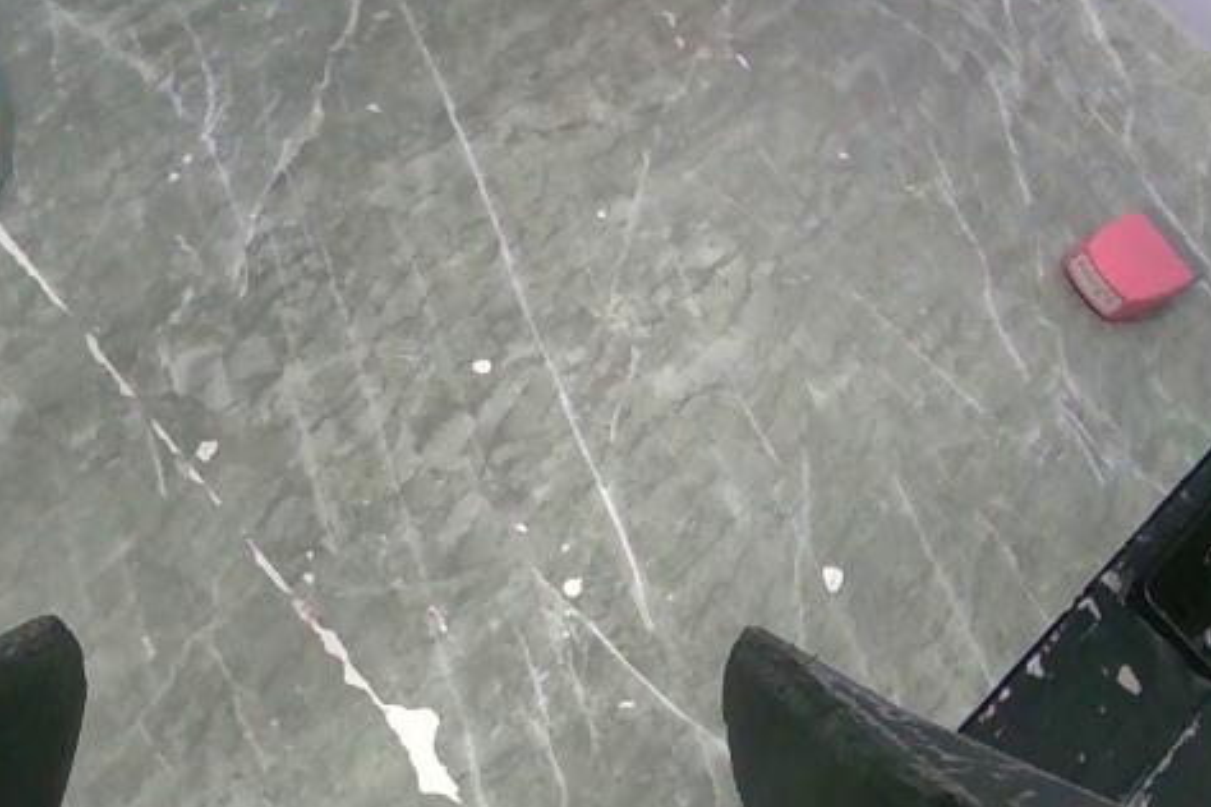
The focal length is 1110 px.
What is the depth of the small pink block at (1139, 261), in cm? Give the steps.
Real span ≈ 5.2 cm
Opposite edges: (1083, 299), (1174, 238)
Span in pixels = √((1174 - 1083)² + (299 - 238)²) = 110 px
Distance = focal length × real span / span in pixels = 1110 × 5.2 / 110 = 52.5 cm
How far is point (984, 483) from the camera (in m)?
0.462
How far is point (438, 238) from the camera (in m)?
0.454
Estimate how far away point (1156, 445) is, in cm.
48.9
